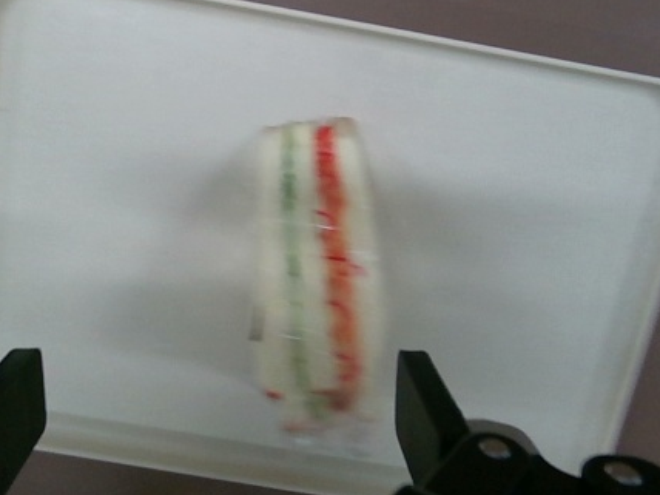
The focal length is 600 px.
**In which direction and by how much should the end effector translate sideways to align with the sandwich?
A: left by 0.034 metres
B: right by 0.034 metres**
B

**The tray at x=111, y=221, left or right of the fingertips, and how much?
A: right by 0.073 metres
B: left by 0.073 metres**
B

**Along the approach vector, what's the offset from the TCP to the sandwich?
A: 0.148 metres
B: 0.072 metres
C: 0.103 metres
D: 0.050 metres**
C

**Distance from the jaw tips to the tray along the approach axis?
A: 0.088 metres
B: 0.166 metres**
B

